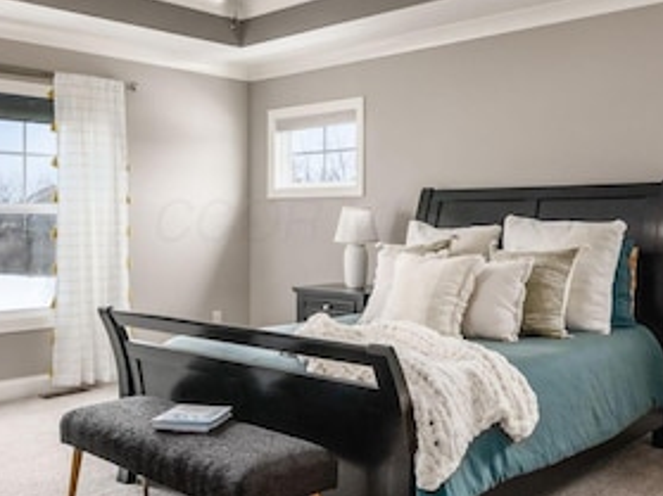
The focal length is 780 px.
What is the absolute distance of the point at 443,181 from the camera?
16.9 ft

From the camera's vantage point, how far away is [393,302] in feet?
12.2

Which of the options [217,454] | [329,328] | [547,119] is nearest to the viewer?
[217,454]

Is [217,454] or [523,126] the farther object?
[523,126]

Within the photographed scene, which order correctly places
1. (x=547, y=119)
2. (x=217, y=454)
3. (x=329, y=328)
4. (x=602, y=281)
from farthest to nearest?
(x=547, y=119)
(x=602, y=281)
(x=329, y=328)
(x=217, y=454)

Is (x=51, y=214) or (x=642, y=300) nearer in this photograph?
(x=642, y=300)

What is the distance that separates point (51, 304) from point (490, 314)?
10.0ft

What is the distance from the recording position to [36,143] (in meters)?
5.09

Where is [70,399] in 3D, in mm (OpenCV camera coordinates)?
(-1684, 972, 4984)

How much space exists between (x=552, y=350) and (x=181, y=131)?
11.8ft

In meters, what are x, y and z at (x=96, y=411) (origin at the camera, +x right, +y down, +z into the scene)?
(-0.87, 0.60, 2.88)

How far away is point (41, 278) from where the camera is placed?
5136 mm

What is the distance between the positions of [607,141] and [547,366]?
179 cm

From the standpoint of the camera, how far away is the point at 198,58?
5844mm

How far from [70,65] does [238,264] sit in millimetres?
2095

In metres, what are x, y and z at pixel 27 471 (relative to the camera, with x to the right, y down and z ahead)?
(-1.42, 1.04, 3.63)

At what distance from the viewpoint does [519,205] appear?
461cm

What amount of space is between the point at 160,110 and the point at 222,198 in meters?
0.90

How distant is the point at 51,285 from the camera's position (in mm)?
5168

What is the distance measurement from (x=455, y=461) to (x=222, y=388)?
3.30ft

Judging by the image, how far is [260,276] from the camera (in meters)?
6.41

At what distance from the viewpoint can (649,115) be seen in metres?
4.22

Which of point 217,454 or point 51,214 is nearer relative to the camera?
point 217,454
